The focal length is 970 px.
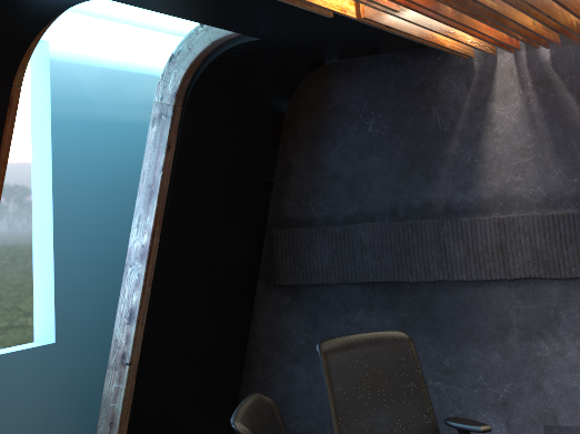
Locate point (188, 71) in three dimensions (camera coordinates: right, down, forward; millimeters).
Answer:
(-707, -995, 6766)

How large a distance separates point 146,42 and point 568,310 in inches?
161

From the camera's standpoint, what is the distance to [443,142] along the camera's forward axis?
25.1ft

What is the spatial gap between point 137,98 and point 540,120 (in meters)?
3.38

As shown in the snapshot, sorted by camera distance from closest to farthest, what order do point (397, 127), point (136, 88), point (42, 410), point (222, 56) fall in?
point (222, 56)
point (42, 410)
point (397, 127)
point (136, 88)

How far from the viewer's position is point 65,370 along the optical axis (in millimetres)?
7505

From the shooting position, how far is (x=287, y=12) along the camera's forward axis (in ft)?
18.9

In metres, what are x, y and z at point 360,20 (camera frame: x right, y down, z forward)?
(0.42, -1.12, 5.60)

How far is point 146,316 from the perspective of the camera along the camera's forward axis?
7.07m

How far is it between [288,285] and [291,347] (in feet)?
1.58

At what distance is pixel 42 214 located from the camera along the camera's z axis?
7455mm

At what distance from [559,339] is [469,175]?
127 cm

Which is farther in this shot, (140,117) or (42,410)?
(140,117)

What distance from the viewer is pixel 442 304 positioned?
772cm

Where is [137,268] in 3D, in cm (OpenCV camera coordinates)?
(-106, 35, 697)

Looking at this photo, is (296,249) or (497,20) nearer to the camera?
(497,20)

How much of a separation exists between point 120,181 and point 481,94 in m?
3.01

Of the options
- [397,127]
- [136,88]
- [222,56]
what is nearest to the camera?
[222,56]

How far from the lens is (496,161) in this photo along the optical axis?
294 inches

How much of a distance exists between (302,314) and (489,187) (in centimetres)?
186

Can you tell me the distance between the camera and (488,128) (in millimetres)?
7483

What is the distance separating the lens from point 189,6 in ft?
17.6

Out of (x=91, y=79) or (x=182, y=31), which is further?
(x=182, y=31)
